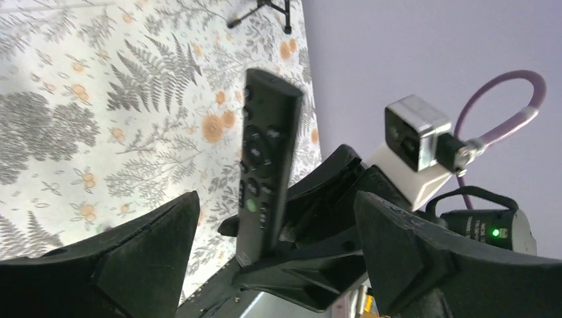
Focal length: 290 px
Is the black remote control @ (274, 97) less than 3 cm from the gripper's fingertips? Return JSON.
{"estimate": false}
